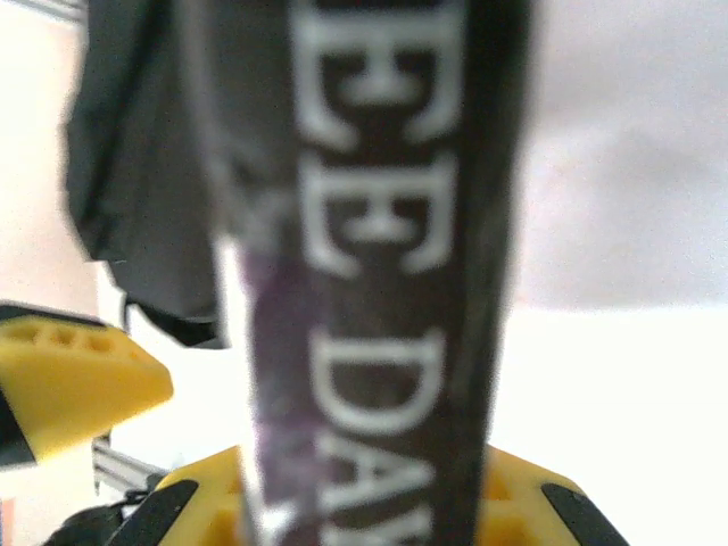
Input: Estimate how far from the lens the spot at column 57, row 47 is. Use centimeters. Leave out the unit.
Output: 75.0
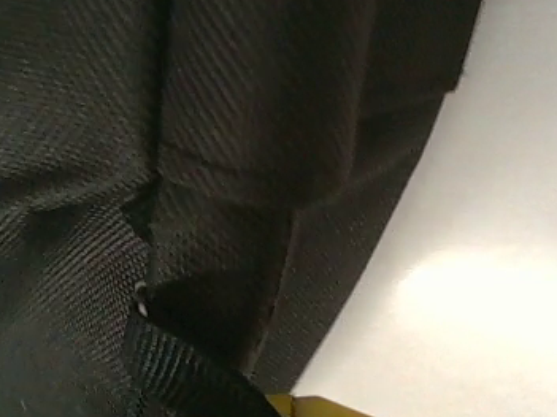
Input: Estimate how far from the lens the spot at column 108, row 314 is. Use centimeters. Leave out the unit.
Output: 10.3
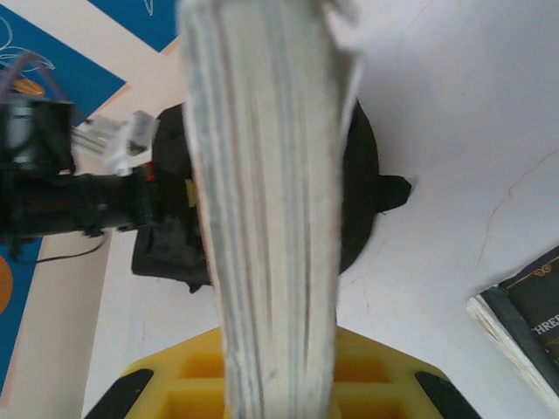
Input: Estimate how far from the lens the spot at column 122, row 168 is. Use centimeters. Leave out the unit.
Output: 37.0
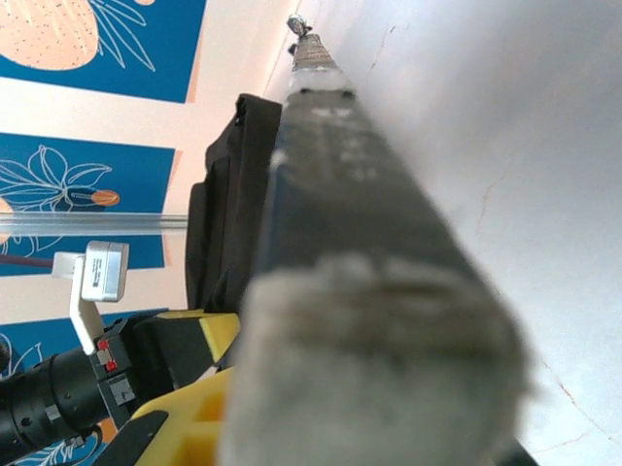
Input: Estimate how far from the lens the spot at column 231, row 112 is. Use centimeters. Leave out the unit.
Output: 77.8
